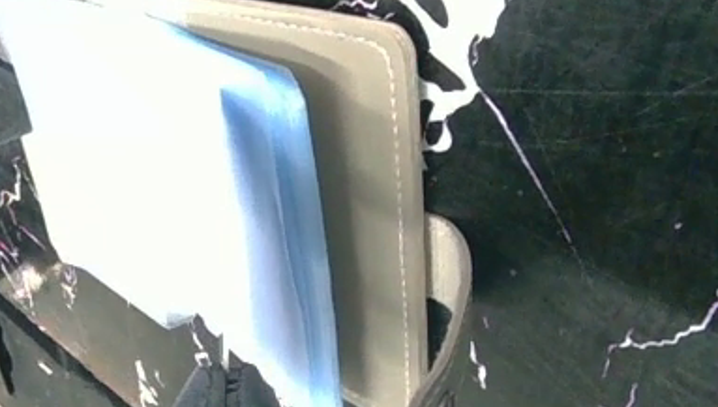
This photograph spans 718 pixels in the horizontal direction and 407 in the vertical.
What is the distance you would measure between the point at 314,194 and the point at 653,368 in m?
0.07

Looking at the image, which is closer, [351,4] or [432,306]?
[351,4]

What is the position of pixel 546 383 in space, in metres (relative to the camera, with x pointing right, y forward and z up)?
(0.039, 0.176, -0.038)

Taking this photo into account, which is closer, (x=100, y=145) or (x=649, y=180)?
(x=649, y=180)

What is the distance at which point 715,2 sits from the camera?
0.389 feet

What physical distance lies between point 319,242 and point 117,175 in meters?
0.08

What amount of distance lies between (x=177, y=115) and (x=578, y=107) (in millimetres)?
92

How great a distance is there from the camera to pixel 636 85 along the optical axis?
0.13m

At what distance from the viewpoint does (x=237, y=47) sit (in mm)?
176

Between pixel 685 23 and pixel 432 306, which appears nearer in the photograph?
pixel 685 23

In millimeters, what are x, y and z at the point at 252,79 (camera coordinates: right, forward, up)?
(-21, 160, 24)

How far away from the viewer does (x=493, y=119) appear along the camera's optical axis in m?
0.15

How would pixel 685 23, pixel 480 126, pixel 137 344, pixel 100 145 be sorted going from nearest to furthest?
pixel 685 23 < pixel 480 126 < pixel 100 145 < pixel 137 344

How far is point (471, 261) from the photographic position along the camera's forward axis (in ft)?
0.56

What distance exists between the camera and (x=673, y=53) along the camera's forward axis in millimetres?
125

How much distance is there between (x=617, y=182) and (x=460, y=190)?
0.103 feet

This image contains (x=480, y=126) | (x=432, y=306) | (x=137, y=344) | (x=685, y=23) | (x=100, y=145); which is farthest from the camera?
(x=137, y=344)

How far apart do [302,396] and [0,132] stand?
11.8 centimetres

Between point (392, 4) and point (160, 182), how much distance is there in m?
0.09

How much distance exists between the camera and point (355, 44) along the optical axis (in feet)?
0.50

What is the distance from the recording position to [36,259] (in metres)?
0.33

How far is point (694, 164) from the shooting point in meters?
0.13

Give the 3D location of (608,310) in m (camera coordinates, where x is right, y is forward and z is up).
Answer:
(0.045, 0.156, -0.020)
